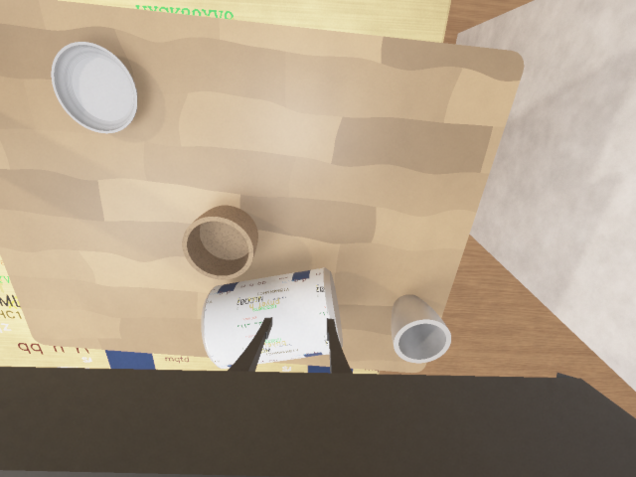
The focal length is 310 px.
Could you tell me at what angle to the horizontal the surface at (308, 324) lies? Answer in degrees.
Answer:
24
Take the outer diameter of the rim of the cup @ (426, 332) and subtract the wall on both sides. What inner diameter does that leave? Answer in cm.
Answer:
4.2
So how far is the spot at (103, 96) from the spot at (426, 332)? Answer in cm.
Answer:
34.1
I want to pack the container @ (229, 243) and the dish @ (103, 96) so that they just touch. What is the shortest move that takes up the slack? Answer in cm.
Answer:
8.5
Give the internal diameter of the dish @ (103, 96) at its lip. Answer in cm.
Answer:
5.7
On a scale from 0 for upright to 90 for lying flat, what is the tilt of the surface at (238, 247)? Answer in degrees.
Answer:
90
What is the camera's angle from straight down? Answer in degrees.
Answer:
25
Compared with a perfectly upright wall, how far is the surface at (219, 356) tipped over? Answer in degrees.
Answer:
87
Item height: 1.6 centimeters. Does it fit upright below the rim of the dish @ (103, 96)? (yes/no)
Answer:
No
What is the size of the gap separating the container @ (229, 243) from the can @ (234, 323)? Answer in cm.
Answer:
0.8
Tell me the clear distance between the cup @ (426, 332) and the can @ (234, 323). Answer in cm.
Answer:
4.5
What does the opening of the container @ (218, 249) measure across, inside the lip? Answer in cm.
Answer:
5.1
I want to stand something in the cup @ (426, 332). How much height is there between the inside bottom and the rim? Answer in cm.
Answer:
4.8
